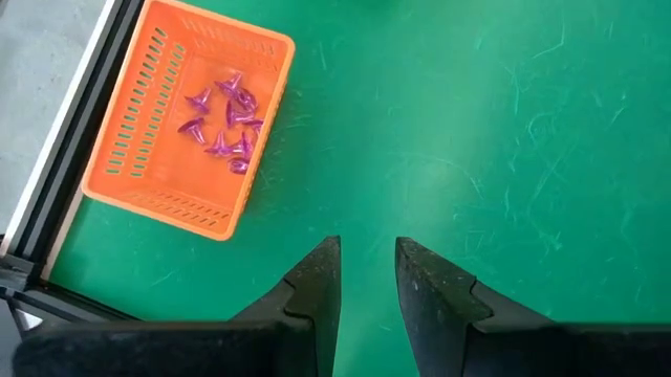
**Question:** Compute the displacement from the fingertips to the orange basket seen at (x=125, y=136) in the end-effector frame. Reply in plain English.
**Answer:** 173mm left, 8mm up and 159mm forward, gripper frame.

